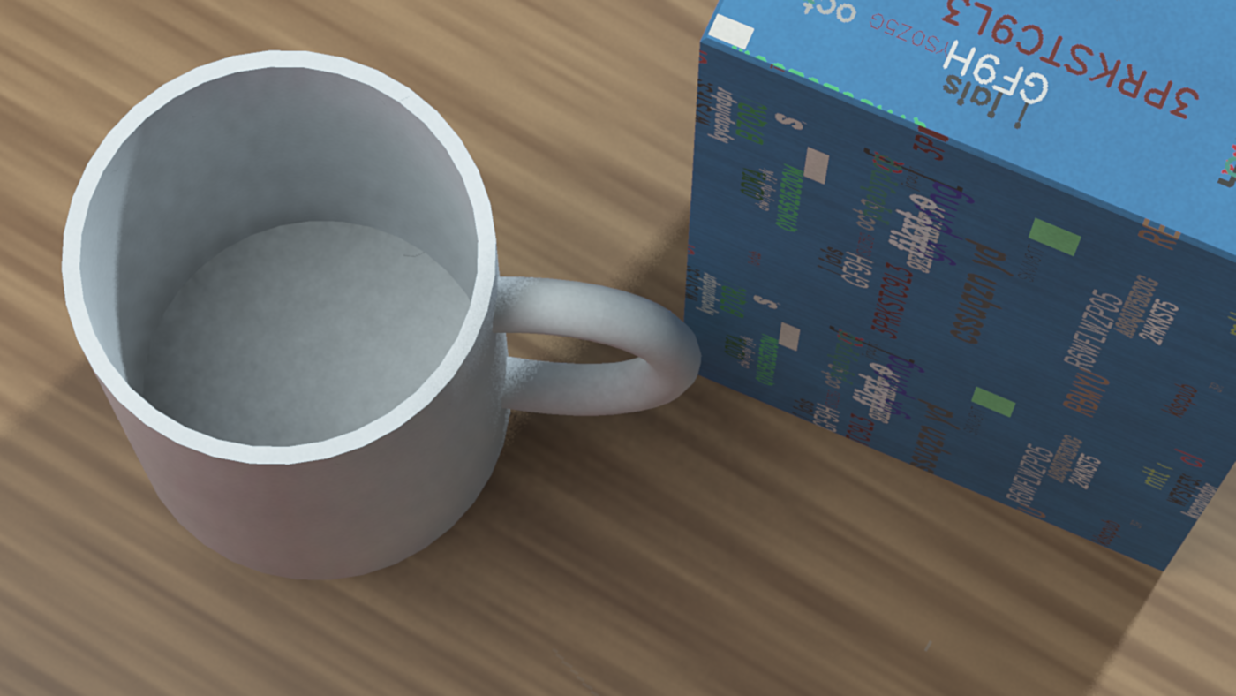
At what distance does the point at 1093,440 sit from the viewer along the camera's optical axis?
651 mm

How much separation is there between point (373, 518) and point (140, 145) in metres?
0.08

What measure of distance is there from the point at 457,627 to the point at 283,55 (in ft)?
0.42

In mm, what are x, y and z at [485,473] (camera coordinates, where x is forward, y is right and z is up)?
(710, -26, -24)

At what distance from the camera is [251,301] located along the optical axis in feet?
2.37

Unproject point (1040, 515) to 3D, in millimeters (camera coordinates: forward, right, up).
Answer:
(711, 82, -32)

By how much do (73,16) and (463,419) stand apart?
143 mm

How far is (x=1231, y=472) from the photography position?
0.72m

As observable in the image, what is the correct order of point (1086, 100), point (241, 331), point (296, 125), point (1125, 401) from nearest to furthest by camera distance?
1. point (1086, 100)
2. point (1125, 401)
3. point (296, 125)
4. point (241, 331)

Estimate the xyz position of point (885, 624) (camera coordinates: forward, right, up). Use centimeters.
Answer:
(70.9, 5.2, -5.4)

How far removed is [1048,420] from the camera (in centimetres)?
65.2

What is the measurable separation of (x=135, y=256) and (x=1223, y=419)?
0.677ft

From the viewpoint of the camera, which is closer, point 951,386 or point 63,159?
point 951,386

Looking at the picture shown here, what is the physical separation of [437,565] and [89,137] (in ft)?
0.37

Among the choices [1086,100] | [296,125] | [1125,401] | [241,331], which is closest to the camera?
[1086,100]

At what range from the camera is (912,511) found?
0.71 m

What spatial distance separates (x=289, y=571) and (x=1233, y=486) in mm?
185

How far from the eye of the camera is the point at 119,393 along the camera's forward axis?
0.63 meters

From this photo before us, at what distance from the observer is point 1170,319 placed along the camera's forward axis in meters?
0.57

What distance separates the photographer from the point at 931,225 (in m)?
0.58

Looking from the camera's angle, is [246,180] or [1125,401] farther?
[246,180]

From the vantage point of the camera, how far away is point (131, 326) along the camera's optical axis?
0.70m
